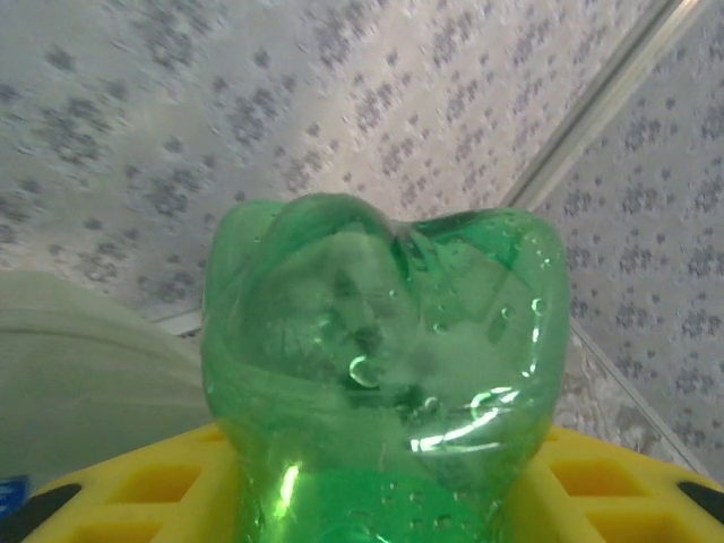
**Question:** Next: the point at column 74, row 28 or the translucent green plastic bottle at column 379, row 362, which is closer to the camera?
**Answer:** The translucent green plastic bottle at column 379, row 362

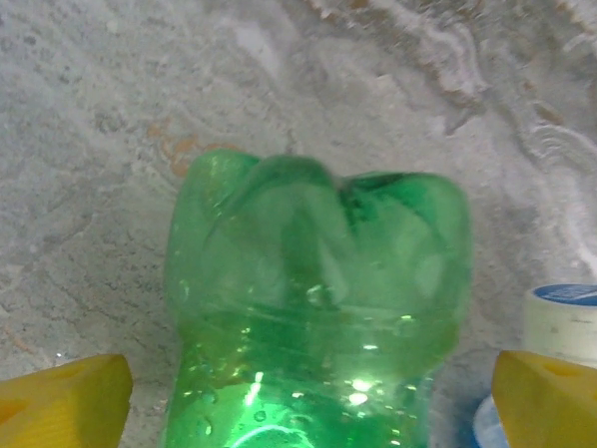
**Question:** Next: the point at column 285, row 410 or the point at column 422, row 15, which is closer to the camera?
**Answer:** The point at column 285, row 410

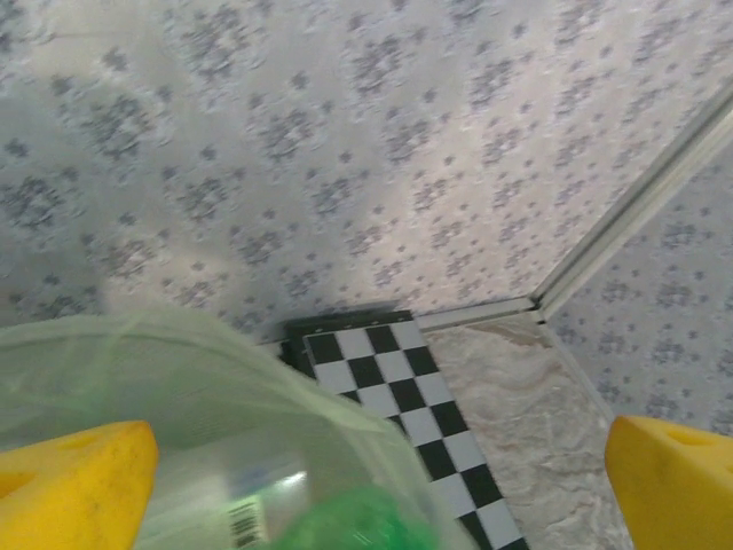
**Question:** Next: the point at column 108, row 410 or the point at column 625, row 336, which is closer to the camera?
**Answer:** The point at column 108, row 410

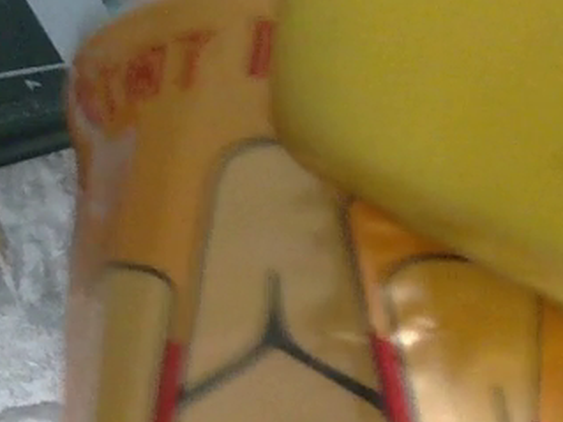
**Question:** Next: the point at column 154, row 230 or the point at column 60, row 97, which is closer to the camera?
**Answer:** The point at column 154, row 230

